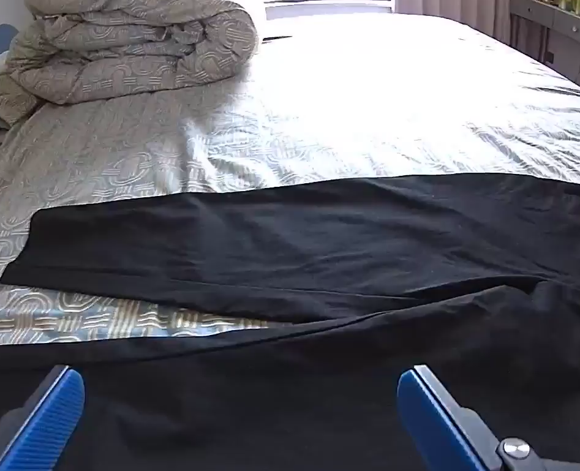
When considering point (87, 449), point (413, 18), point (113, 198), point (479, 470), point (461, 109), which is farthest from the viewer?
point (413, 18)

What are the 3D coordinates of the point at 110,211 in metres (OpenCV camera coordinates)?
(-0.232, -0.036, 0.452)

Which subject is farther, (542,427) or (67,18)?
(67,18)

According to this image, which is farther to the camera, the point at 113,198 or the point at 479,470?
the point at 113,198

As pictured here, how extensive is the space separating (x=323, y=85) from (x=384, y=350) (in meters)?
0.635

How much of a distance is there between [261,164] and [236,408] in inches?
14.78

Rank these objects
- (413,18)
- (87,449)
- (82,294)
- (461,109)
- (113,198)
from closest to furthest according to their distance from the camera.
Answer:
(87,449) → (82,294) → (113,198) → (461,109) → (413,18)

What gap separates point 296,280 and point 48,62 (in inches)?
37.31

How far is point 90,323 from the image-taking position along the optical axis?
0.315 metres

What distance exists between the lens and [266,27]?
48.31 inches

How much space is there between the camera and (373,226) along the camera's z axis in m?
0.411

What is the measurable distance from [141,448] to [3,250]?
1.298ft

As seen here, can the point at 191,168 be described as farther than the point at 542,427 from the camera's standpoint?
Yes

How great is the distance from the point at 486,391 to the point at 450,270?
0.449 feet

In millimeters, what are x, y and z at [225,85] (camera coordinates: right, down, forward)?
(-135, -340, 792)

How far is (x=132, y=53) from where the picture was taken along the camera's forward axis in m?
0.781

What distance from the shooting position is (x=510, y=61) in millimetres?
981

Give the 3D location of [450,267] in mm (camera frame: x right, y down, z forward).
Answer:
(166, 29, 363)

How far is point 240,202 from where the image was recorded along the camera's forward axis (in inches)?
17.93

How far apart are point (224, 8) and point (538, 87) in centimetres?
83.4

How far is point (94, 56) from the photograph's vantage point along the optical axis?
31.27 inches

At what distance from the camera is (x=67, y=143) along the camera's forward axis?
0.657 meters

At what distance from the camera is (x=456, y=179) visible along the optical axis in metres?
0.478
